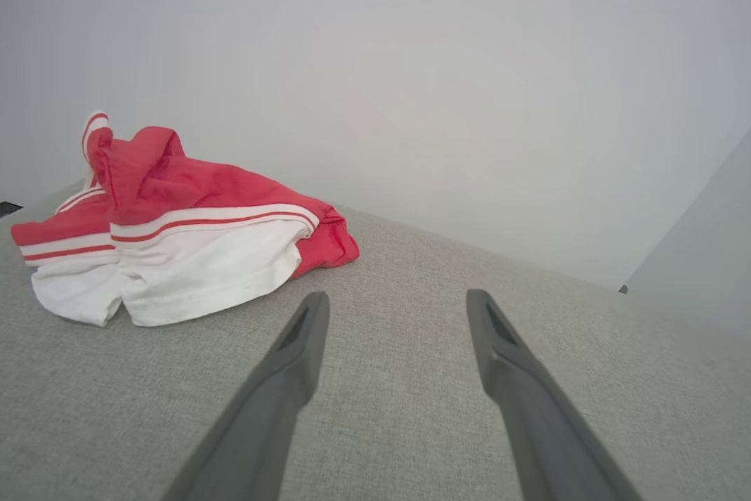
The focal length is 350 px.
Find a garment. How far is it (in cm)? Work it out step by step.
Pixel: (187, 239)
Endpoints: (144, 326), (222, 164)
Apparent size = √((222 - 144)² + (326 - 164)²) = 180 px
Actual size ≈ 13.4 cm
Distance from the camera = focal length · actual size / apparent size = 350 · 13.4 / 180 = 26.1 cm
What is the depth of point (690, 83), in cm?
52.7
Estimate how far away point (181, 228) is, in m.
0.252
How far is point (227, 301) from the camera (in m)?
0.238
